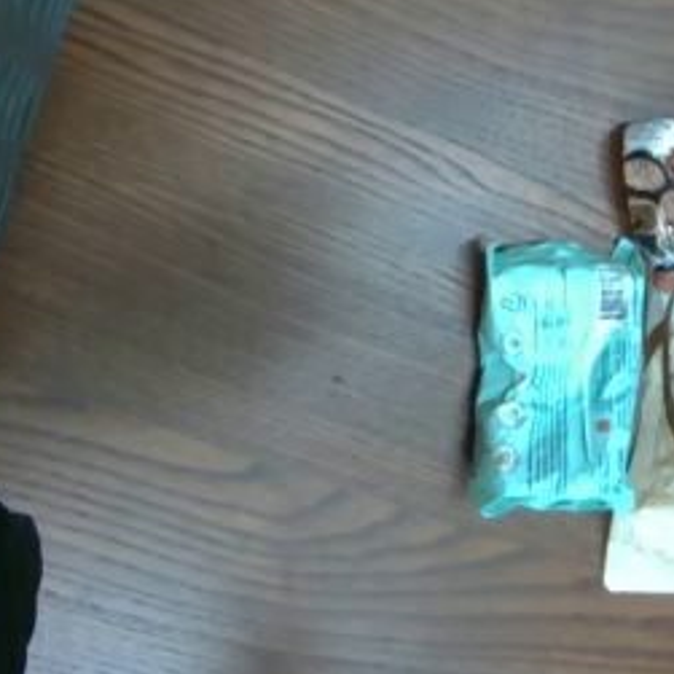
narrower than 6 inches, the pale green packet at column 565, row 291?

Yes

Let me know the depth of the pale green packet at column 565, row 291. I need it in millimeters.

382 millimeters

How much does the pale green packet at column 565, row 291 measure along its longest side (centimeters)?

11.5 centimeters

